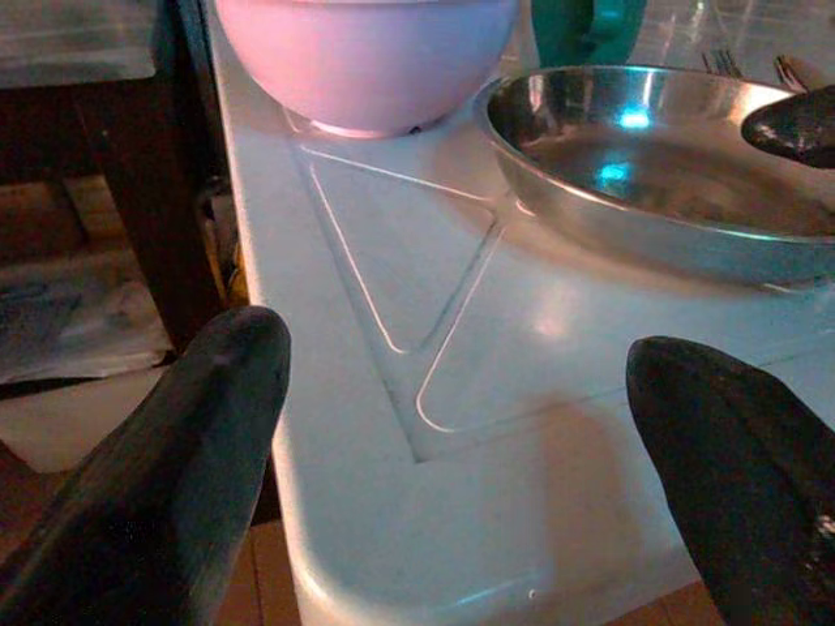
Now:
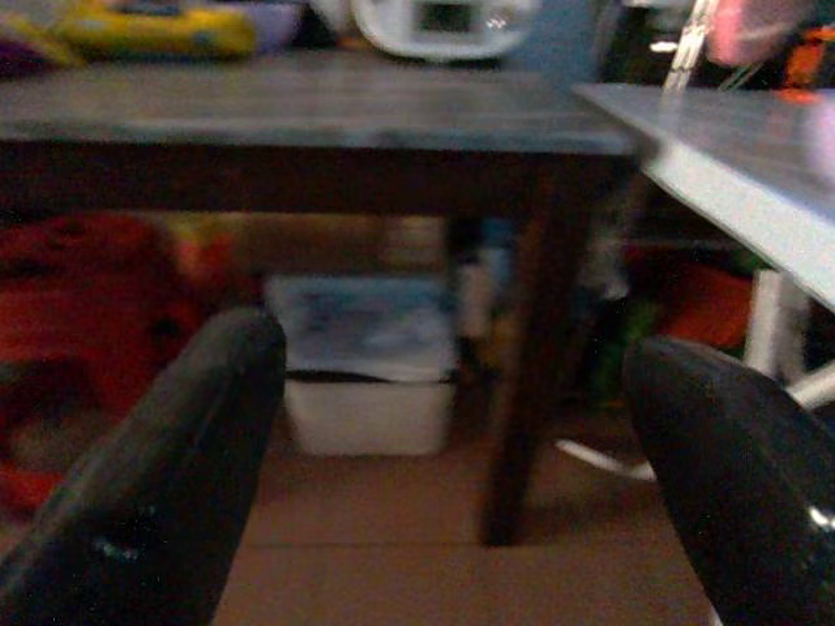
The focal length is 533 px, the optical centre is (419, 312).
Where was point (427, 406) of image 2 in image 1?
hidden
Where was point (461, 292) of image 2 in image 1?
hidden
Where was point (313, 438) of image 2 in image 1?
[35, 457]
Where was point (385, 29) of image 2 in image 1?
out of view
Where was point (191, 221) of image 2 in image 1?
out of view
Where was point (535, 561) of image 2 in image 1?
hidden
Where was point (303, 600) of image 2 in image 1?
out of view
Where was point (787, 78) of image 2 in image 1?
out of view
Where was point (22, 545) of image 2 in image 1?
on the gripper
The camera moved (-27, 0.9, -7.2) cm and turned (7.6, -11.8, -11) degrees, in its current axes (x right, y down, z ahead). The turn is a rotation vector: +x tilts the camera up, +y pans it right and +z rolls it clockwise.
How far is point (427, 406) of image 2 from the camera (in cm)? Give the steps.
Same point in image 1: hidden, so can't triangulate
Estimated depth ≈ 93.9 cm
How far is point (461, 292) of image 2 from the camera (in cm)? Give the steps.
Same point in image 1: hidden, so can't triangulate
Estimated depth ≈ 101.6 cm
